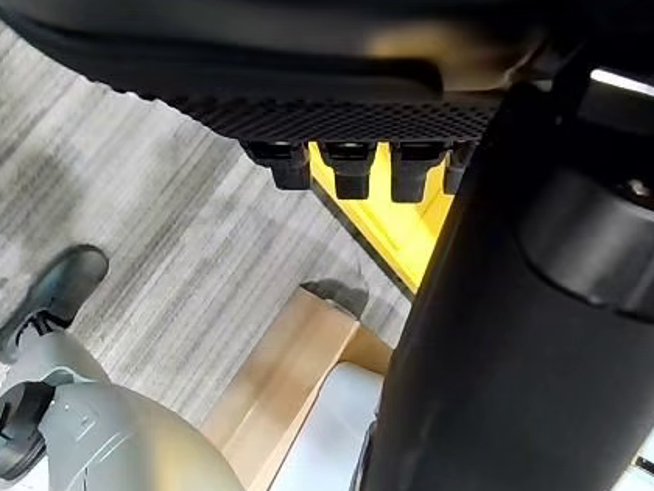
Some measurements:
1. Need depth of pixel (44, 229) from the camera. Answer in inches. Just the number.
25.2
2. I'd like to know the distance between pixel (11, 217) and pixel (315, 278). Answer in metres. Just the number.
0.517
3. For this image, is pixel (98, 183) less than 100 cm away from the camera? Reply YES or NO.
YES
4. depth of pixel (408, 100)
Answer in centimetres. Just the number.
6.4
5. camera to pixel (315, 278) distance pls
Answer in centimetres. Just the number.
98.2
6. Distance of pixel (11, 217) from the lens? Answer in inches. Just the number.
24.3
